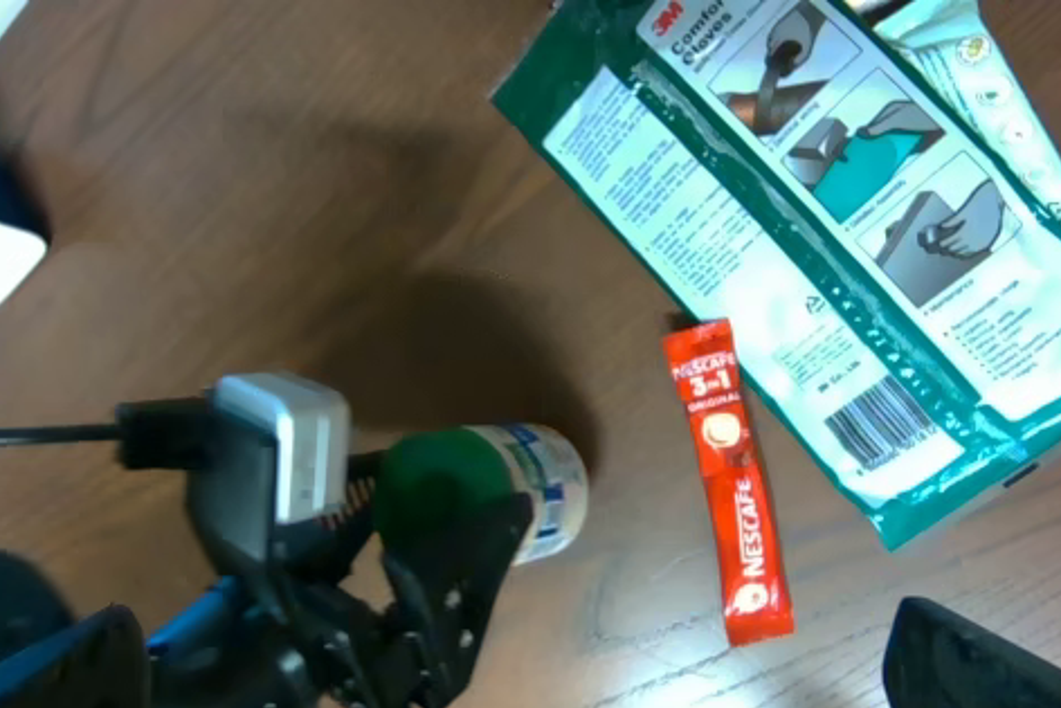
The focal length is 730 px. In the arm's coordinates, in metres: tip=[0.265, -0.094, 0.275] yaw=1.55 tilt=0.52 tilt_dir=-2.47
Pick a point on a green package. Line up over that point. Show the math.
Green package: pixel (821, 212)
Going straight down, the gripper lands at: (703, 454)
Offset right in the picture ≈ 0.050 m
Offset up in the picture ≈ 0.109 m
Picture right, in the arm's axes = (cos(yaw), sin(yaw)) = (cos(1.55), sin(1.55)) = (0.021, 1.000)
Picture up, in the arm's axes = (-sin(yaw), cos(yaw)) = (-1.000, 0.021)
Move = offset right * picture right + offset up * picture up = 0.050 * (0.021, 1.000) + 0.109 * (-1.000, 0.021) = (-0.108, 0.052) m
Target = tip + move = (0.265, -0.094) + (-0.108, 0.052) = (0.157, -0.042) m
Length of the move = sqrt((-0.108)^2 + 0.052^2) = 0.120 m
Already lined up (within 0.02 m)? 0.120 >= 0.02, so no
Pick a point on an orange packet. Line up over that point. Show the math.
Orange packet: pixel (697, 347)
Going straight down, the gripper lands at: (703, 454)
Offset right in the picture ≈ -0.002 m
Offset up in the picture ≈ 0.052 m
Picture right, in the arm's axes = (cos(yaw), sin(yaw)) = (cos(1.55), sin(1.55)) = (0.021, 1.000)
Picture up, in the arm's axes = (-sin(yaw), cos(yaw)) = (-1.000, 0.021)
Move = offset right * picture right + offset up * picture up = -0.002 * (0.021, 1.000) + 0.052 * (-1.000, 0.021) = (-0.052, -0.001) m
Target = tip + move = (0.265, -0.094) + (-0.052, -0.001) = (0.213, -0.095) m
Length of the move = sqrt((-0.052)^2 + (-0.001)^2) = 0.052 m
Already lined up (within 0.02 m)? 0.052 >= 0.02, so no
